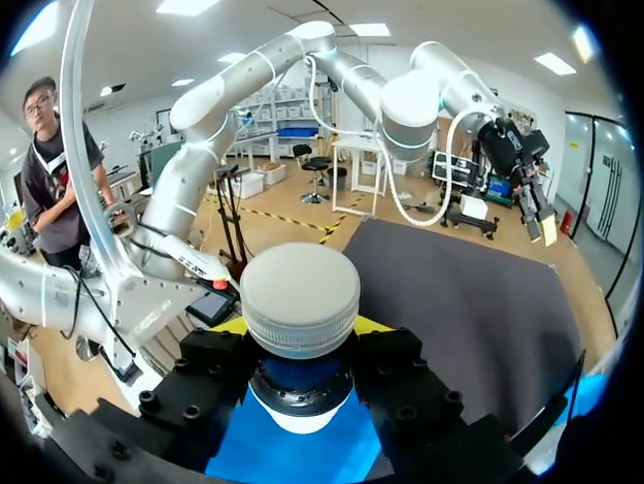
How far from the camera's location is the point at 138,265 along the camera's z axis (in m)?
0.309

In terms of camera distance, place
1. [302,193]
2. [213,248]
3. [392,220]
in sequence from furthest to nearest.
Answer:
[302,193], [392,220], [213,248]

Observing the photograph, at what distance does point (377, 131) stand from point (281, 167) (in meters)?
2.876

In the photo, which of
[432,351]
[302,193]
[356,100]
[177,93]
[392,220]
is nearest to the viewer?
[432,351]

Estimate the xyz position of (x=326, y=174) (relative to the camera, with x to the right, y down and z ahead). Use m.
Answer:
(0.059, -0.874, 2.761)

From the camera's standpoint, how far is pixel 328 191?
106.72 inches

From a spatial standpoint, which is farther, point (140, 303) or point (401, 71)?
point (401, 71)

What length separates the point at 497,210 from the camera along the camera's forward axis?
2529 mm

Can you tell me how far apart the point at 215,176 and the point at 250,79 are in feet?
2.344

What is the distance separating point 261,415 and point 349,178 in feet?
10.136

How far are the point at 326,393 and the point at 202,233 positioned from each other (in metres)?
2.129

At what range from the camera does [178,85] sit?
3.721 meters

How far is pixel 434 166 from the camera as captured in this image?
10.308 ft

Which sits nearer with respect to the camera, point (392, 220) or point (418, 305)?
point (418, 305)

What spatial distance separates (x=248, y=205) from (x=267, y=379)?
2532 mm

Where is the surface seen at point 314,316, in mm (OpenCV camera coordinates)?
(-2, 24, 67)

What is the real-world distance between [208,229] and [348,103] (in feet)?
11.273

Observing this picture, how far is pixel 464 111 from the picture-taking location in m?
0.227

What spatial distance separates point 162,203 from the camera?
1.164 ft

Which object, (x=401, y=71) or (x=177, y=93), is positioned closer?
(x=401, y=71)

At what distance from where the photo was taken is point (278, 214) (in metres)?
2.238

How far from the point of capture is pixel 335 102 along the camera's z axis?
3504 millimetres

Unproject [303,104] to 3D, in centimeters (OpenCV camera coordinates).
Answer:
(-33.1, -266.5, 363.2)
